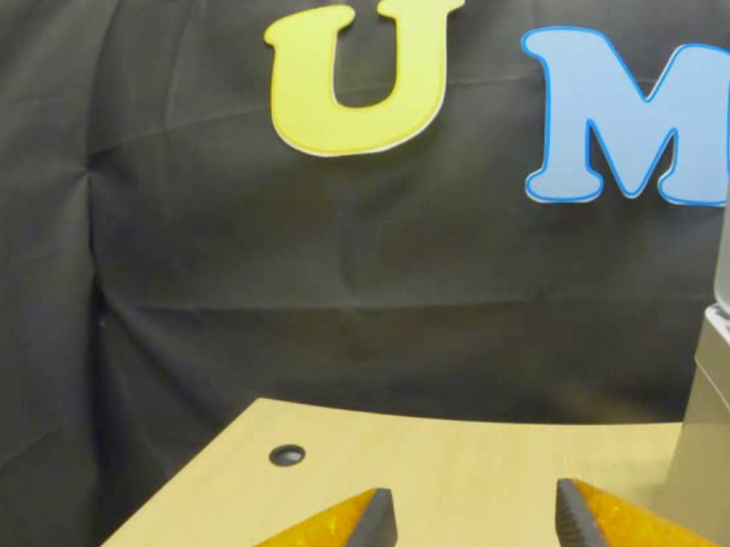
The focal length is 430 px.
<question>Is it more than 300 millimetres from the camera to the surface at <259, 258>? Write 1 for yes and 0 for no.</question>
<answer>1</answer>
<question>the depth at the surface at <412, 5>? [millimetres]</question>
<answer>588 millimetres</answer>
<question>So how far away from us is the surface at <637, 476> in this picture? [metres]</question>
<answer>0.393 metres</answer>
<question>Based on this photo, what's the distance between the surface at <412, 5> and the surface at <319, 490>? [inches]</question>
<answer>33.2 inches</answer>
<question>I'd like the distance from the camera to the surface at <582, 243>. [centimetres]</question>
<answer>57.7 centimetres</answer>
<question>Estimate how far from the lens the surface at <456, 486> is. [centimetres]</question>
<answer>45.3 centimetres</answer>
